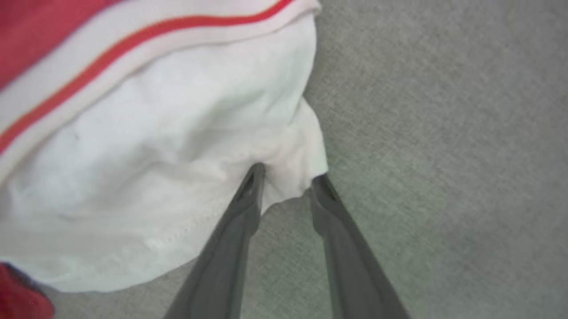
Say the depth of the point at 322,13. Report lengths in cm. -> 8.8 centimeters
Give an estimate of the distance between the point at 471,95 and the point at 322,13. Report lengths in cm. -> 7.6 centimeters
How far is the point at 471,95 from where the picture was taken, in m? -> 0.094 meters
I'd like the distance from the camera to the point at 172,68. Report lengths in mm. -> 83 millimeters
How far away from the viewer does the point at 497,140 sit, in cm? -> 9.8 centimeters
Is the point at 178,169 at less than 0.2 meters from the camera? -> yes
